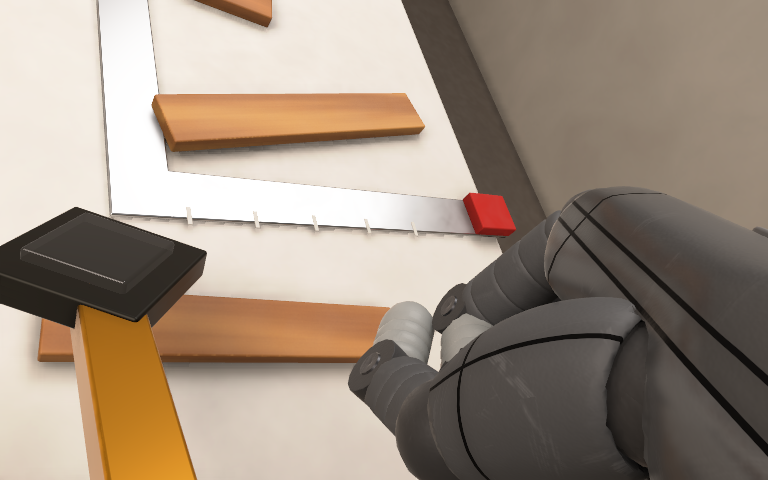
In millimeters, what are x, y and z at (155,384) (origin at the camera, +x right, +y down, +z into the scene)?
(-96, 61, 245)

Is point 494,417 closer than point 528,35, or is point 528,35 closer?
point 494,417

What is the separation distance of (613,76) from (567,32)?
0.28 m

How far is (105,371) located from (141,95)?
1.205 ft

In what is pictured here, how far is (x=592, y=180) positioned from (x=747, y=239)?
2.04 metres

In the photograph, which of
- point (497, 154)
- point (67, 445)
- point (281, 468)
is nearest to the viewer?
point (67, 445)

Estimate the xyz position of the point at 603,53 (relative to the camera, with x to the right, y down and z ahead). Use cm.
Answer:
(74.3, -63.2, 198.3)

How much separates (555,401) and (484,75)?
8.279 feet

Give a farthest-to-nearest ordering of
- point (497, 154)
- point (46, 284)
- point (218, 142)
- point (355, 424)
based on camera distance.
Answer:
1. point (497, 154)
2. point (218, 142)
3. point (355, 424)
4. point (46, 284)

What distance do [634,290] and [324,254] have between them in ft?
1.60

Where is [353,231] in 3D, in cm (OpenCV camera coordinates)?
(-3.1, -0.9, 59.1)

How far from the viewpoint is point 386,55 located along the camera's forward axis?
790 mm

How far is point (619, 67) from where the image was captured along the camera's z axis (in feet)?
6.33

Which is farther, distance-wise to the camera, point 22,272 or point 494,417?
point 22,272

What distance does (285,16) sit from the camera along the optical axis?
0.72 metres

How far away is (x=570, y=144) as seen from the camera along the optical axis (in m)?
2.08

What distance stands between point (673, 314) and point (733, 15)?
193.7 cm

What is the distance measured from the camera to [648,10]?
1.85m

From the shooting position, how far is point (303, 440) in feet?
1.48

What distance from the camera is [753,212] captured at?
157.5 centimetres

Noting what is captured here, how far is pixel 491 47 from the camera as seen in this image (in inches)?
95.81

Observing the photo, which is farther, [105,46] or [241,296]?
[105,46]

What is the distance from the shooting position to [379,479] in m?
0.47
